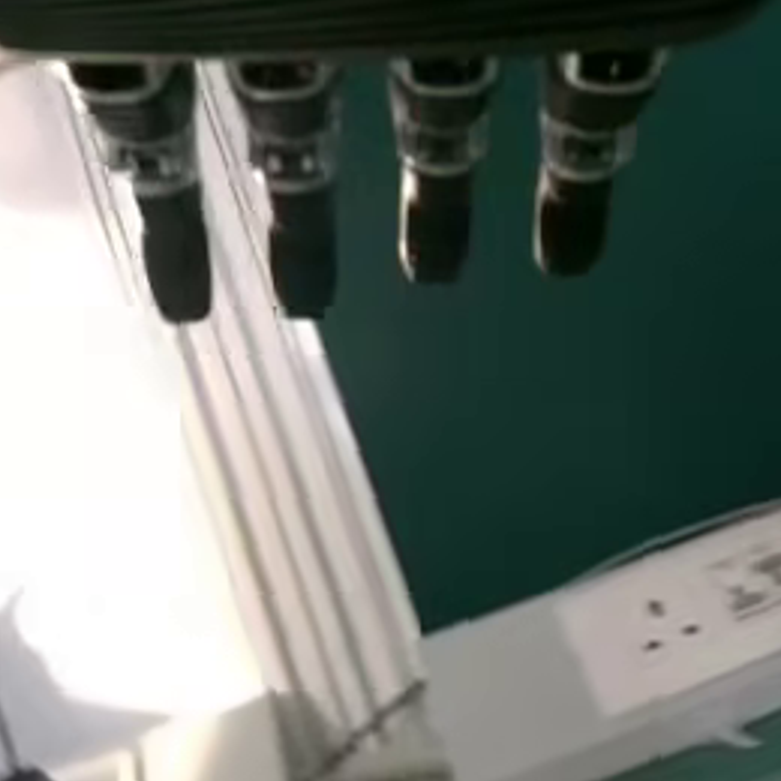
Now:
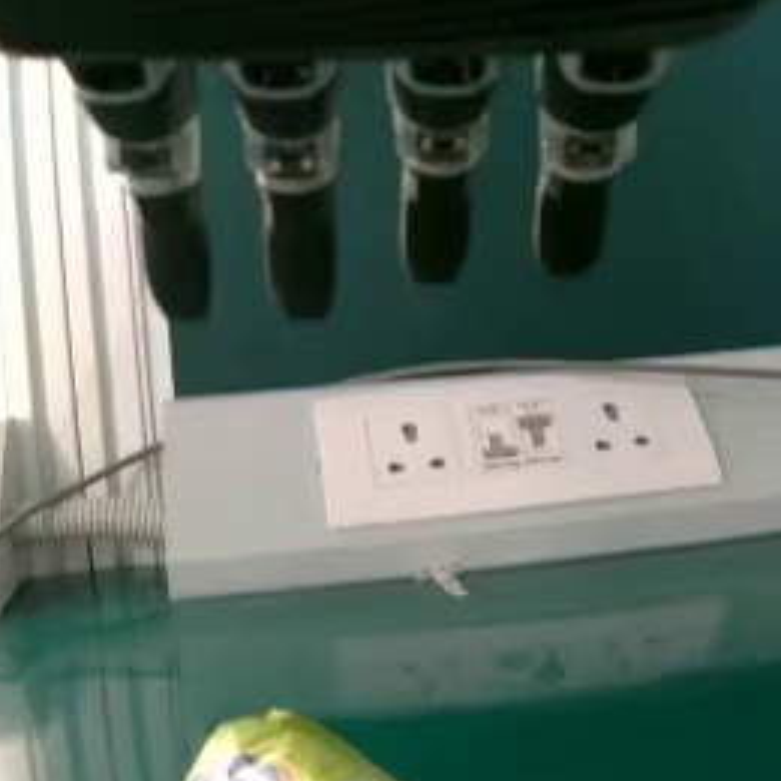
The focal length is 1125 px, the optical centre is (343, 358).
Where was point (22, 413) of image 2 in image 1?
[279, 684]
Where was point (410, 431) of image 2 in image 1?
[656, 606]
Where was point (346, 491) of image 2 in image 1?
[613, 679]
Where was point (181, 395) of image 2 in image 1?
[428, 630]
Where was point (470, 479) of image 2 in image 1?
[726, 635]
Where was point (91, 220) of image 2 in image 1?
[296, 474]
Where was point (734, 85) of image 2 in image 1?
out of view
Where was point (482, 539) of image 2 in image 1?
[756, 688]
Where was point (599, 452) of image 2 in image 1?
out of view
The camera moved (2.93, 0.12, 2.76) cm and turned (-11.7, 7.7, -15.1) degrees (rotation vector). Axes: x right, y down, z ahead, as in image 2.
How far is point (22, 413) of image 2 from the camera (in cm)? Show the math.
In image 1: (279, 684)
Lens distortion: too large to triangulate
Depth ≈ 68.8 cm
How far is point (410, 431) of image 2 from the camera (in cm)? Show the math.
In image 1: (656, 606)
Lens distortion: too large to triangulate
Depth ≈ 64.7 cm
